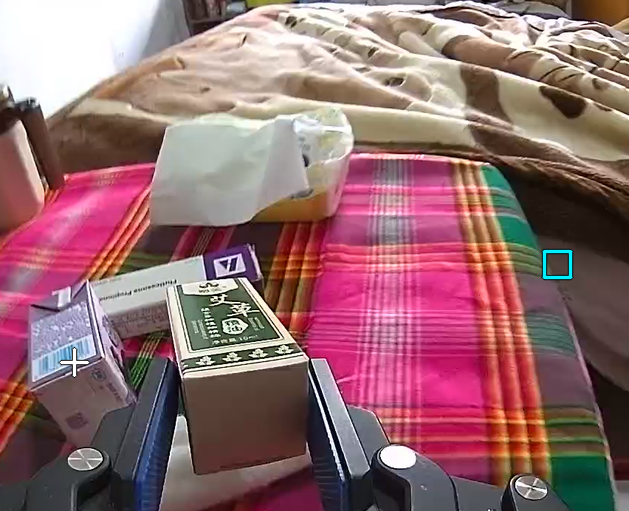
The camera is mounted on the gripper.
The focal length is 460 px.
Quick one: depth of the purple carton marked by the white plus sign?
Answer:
around 16.3 centimetres
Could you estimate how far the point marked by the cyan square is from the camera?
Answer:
around 41.9 centimetres
